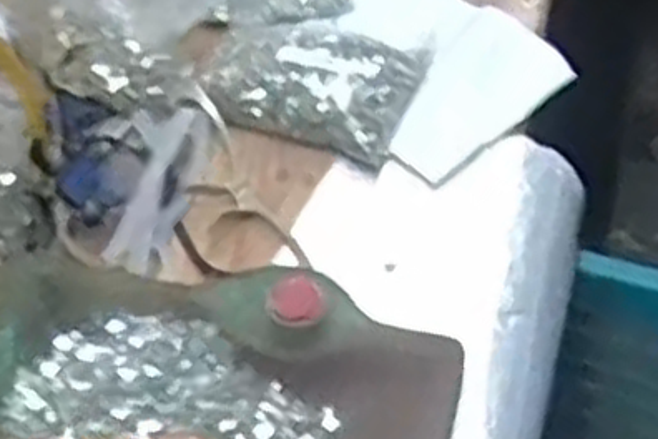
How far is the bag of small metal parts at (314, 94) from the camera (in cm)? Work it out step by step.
Edges: (214, 50), (405, 111)
True span ≈ 10.9 cm
Span in the image = √((405 − 214)² + (111 − 50)²) = 201 px
Focal length ≈ 1150 px
Depth = focal length × true span ÷ span in the image = 1150 × 10.9 ÷ 201 = 62.4 cm
